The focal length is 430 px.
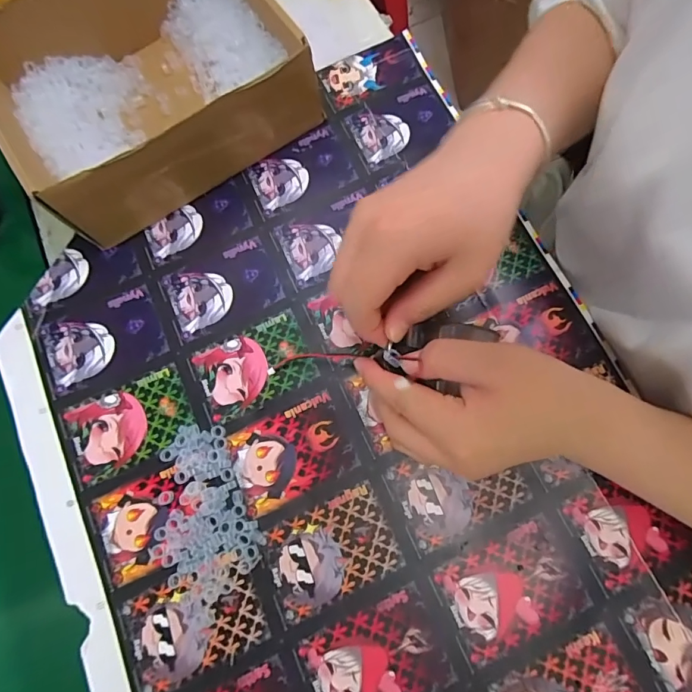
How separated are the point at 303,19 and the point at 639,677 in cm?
55.3

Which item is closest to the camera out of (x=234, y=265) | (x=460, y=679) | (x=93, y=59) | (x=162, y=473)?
(x=460, y=679)

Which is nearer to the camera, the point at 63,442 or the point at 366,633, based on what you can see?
the point at 366,633

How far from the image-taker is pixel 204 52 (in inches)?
14.34

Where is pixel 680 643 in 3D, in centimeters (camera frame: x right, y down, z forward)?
(19.5, 17.2, 23.9)

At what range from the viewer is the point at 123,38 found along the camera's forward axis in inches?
14.75

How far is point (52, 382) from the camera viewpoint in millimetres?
317

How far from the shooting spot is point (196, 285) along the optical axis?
0.331m

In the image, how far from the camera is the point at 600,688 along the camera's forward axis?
24.1 centimetres

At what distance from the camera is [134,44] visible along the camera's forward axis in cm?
38.3

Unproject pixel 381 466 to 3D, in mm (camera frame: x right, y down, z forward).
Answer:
(26, 80, 287)

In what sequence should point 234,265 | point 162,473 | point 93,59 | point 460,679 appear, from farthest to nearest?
point 93,59, point 234,265, point 162,473, point 460,679

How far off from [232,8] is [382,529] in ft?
1.344

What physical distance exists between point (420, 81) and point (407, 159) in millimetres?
78

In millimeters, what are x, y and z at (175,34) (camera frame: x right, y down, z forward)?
(-147, -272, 375)

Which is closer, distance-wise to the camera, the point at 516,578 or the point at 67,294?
the point at 516,578

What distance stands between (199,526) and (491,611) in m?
0.191

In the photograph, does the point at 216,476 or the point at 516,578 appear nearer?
the point at 516,578

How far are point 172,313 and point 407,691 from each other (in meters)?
0.290

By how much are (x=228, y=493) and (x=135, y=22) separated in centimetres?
39.4

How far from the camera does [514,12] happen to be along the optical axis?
0.865 m

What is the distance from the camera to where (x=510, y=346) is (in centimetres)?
22.6

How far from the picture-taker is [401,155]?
0.337 meters
